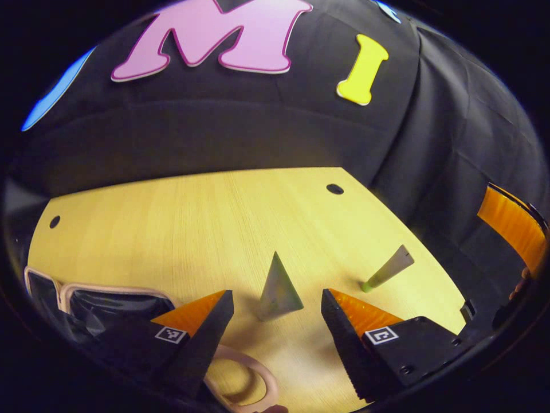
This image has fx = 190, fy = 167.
For point (368, 211) versus the green cap at (367, 288), the deeper object is point (368, 211).
For point (366, 283) versus point (211, 306), the deeper object is point (366, 283).
For point (333, 190) versus point (195, 317), the deeper object is point (333, 190).
Measured point to point, the green cap at (367, 288) and point (368, 211) are 0.253 m apart.
The depth at point (232, 339) is 0.181 m.
